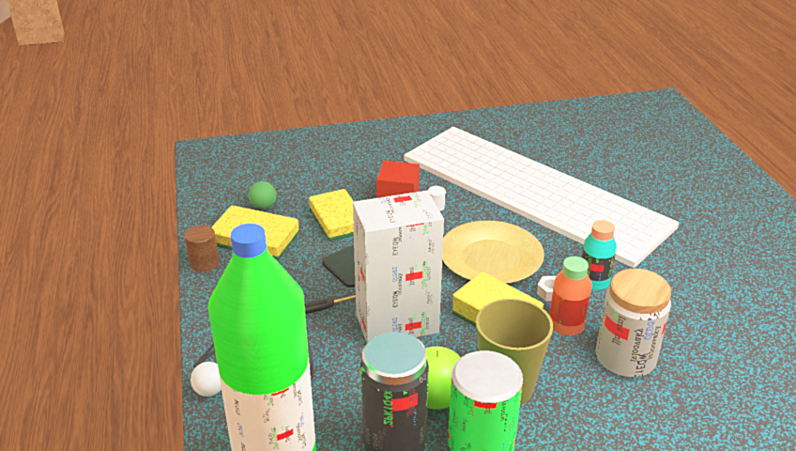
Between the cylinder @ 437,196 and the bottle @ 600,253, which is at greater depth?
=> the cylinder
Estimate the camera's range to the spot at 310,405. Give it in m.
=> 0.87 m
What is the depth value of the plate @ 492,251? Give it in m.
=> 1.24 m
